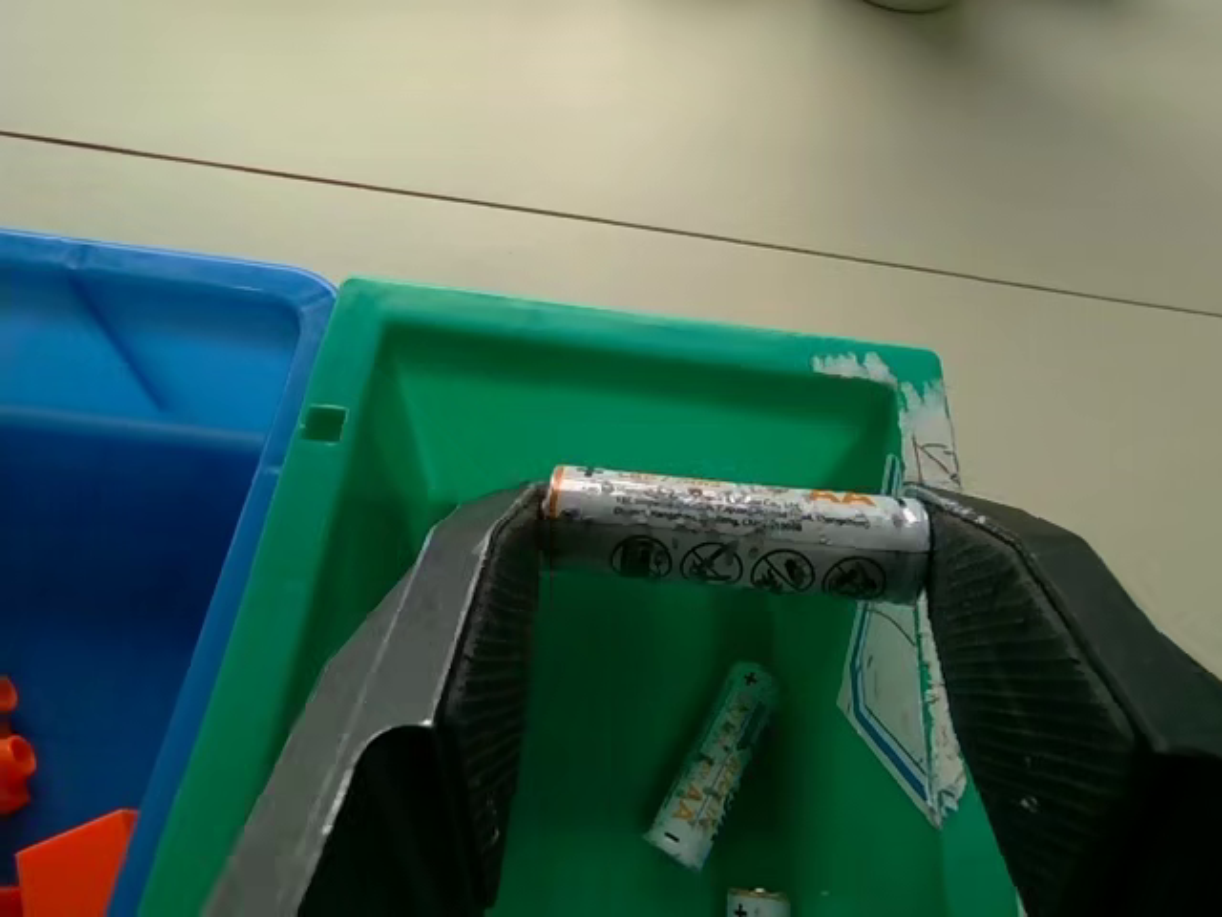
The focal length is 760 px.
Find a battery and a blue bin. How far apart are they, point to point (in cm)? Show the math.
Battery: pixel (631, 524), depth: about 9.6 cm
Blue bin: pixel (155, 367), depth: about 17.3 cm
Difference in the image plane: about 11.1 cm
Depth difference = 17.3 - 9.6 = 7.7 cm
Total distance = sqrt(difference in the image plane^2 + depth difference^2) = sqrt(11.1^2 + 7.7^2) = 13.5 cm
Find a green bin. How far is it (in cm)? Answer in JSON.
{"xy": [447, 396], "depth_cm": 15.4}
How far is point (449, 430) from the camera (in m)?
0.162
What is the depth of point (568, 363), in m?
0.146
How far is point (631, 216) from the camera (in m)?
0.265
